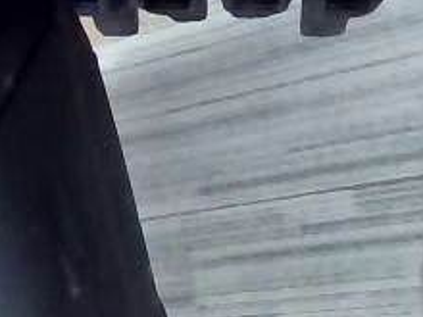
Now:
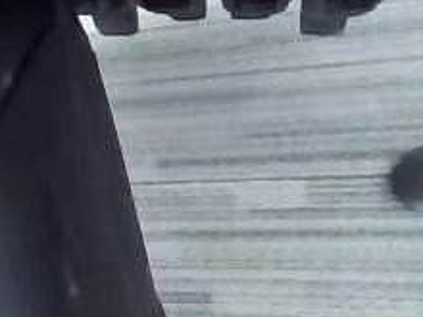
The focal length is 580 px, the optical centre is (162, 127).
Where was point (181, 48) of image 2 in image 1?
[205, 70]
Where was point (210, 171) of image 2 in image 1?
[254, 192]
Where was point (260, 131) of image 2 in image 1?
[297, 145]
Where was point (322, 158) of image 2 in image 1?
[365, 164]
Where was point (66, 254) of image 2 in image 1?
on the gripper
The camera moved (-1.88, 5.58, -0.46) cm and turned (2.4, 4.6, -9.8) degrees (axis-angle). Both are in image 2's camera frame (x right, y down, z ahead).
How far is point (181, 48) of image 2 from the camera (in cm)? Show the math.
Same point in image 1: (205, 70)
Lens distortion: small
Without the rotation = (205, 70) rotated by (-2.4, -4.6, 9.8) degrees = (165, 99)
Disparity in y = 99 - 48 = 51 px
Pixels from centre = 99 - 127 = -28 px
Depth = (focal length * move down - pixels from centre * move ahead) / disparity = (580 * 5.58 - (-28) * (-0.46)) / 51 = (3236.4 - 12.88) / 51 = 3223.52 / 51 = 63.2 cm
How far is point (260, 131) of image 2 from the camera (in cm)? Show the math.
Same point in image 1: (297, 145)
Lens distortion: small
Without the rotation = (297, 145) rotated by (-2.4, -4.6, 9.8) degrees = (242, 187)
Disparity in y = 187 - 131 = 56 px
Pixels from centre = 187 - 127 = 60 px
Depth = (focal length * move down - pixels from centre * move ahead) / disparity = (580 * 5.58 - 60 * (-0.46)) / 56 = (3236.4 - (-27.6)) / 56 = 3264 / 56 = 58.3 cm
